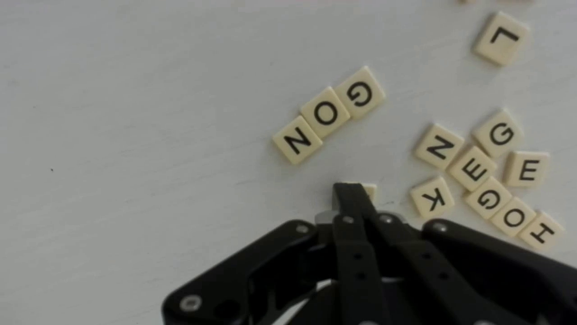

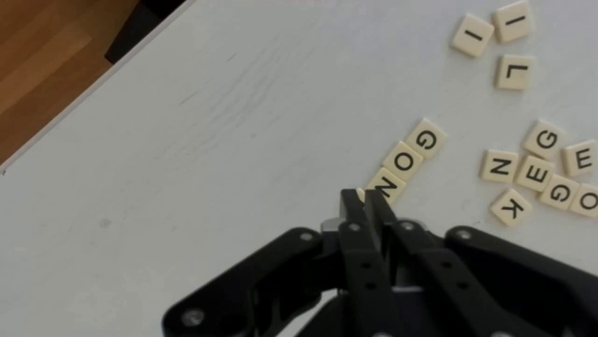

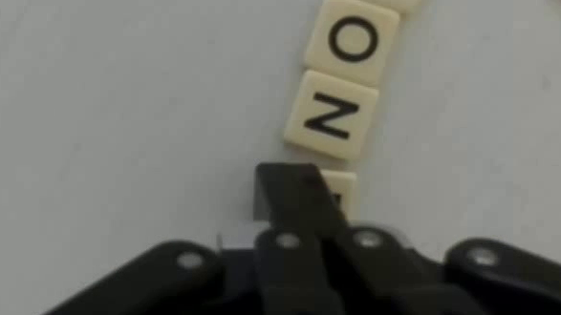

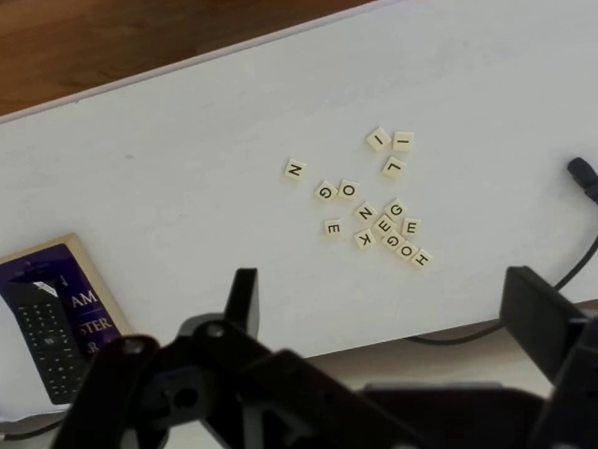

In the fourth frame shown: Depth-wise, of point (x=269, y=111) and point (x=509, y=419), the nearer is point (x=509, y=419).
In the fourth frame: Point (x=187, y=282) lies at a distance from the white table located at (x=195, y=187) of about 11.6 centimetres.
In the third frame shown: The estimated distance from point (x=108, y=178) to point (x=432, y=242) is 8.4 centimetres.
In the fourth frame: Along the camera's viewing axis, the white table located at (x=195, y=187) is 47.9 centimetres out.
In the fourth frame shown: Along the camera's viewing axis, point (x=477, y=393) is 9.5 centimetres out.
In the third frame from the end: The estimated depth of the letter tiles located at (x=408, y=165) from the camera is 21.1 centimetres.
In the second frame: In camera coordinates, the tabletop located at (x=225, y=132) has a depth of 21.0 centimetres.
